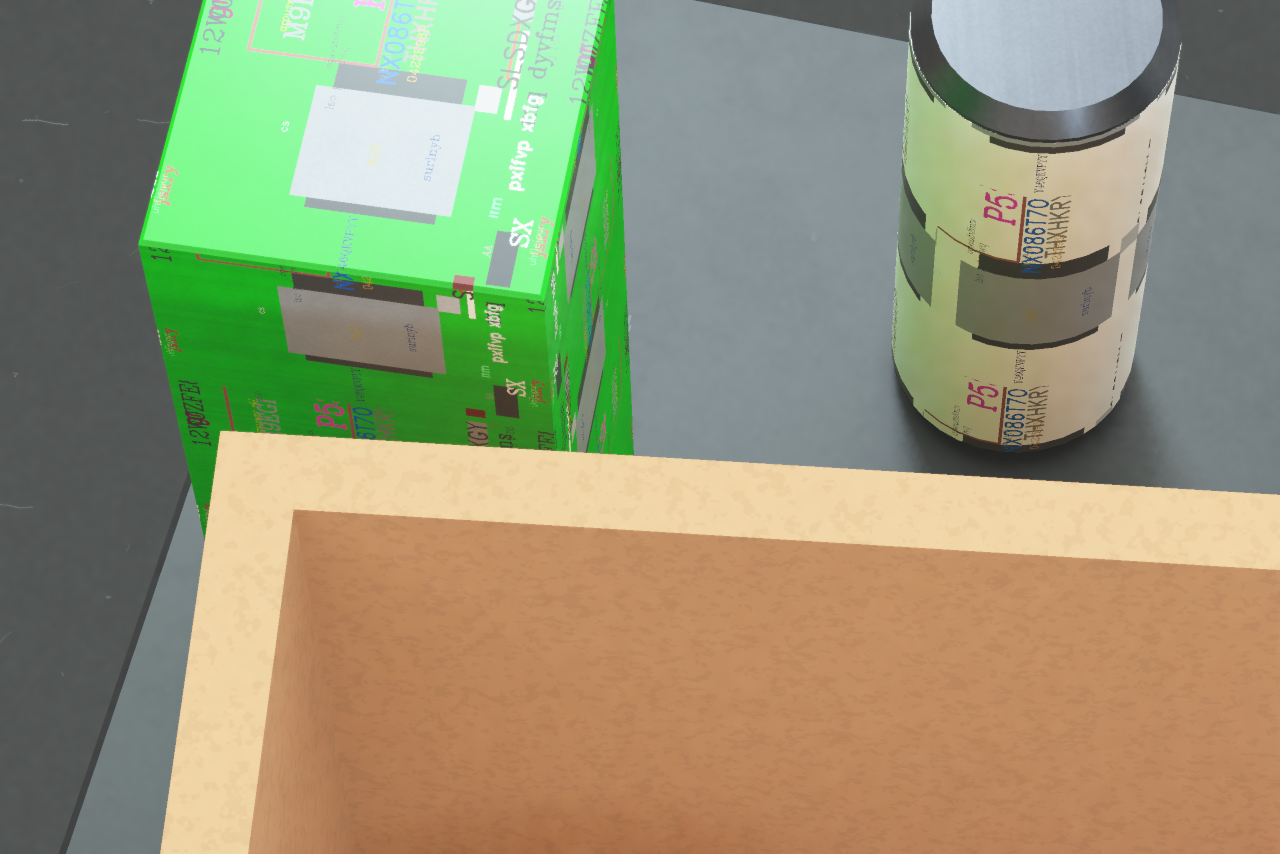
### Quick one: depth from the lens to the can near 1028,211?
The camera is 35.1 inches from the can near 1028,211.

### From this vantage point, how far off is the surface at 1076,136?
34.2 inches from the camera.

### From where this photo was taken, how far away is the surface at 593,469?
Approximately 28.8 inches.

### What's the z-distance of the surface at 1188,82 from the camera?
It's 82.5 inches away.

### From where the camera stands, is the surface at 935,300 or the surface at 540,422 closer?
Should be the surface at 540,422.

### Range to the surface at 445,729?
Depth: 31.5 inches.

